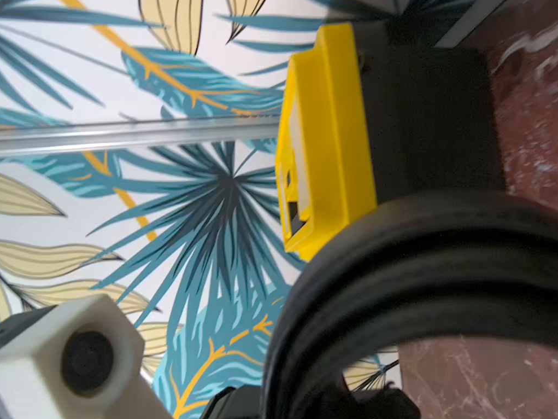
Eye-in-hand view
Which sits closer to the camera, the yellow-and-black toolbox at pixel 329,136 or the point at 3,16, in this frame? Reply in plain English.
That would be the yellow-and-black toolbox at pixel 329,136.
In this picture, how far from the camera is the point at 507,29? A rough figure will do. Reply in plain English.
It's 292 millimeters away.
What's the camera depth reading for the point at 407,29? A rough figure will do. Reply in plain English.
It's roughly 408 millimeters from the lens.
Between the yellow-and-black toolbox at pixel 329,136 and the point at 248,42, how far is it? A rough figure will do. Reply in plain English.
Close to 201 millimeters.
